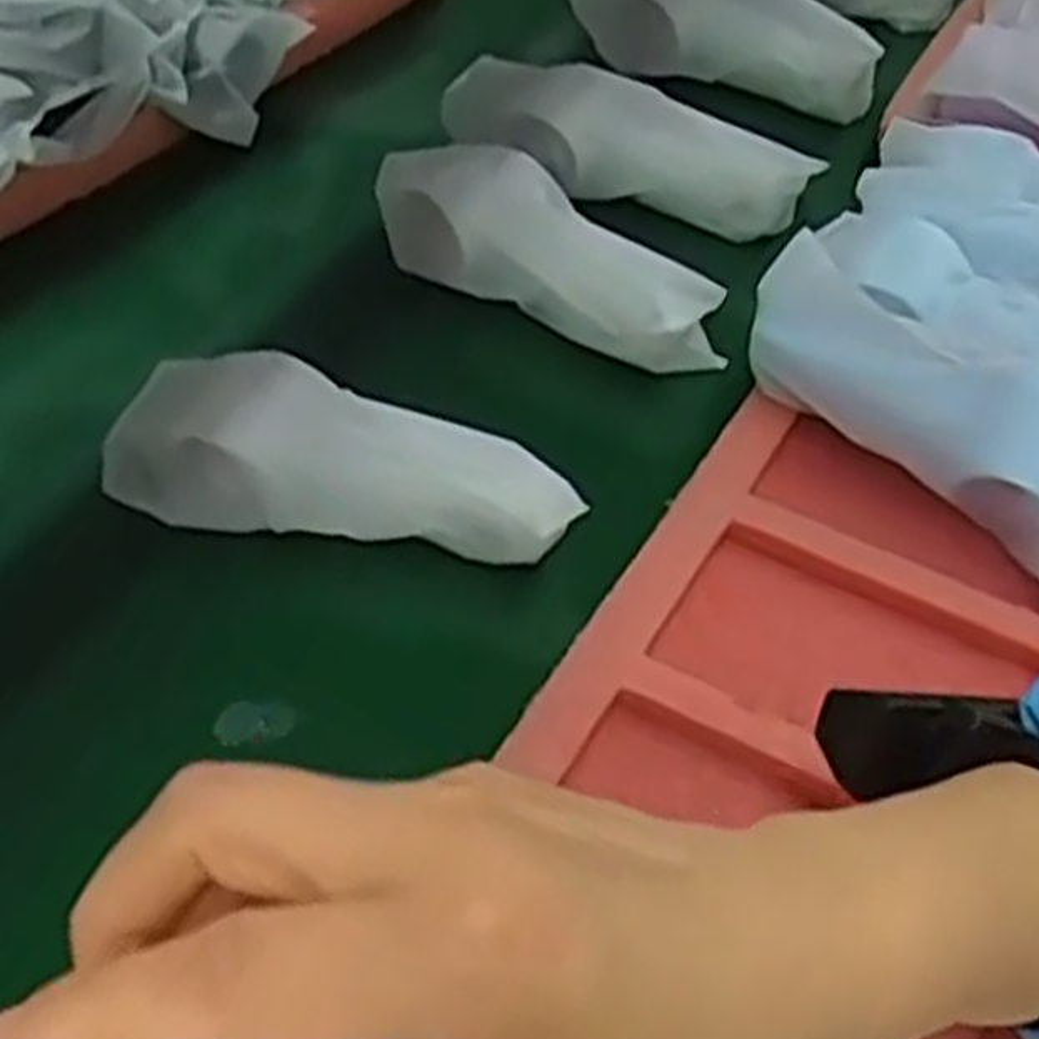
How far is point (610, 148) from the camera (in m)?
0.66
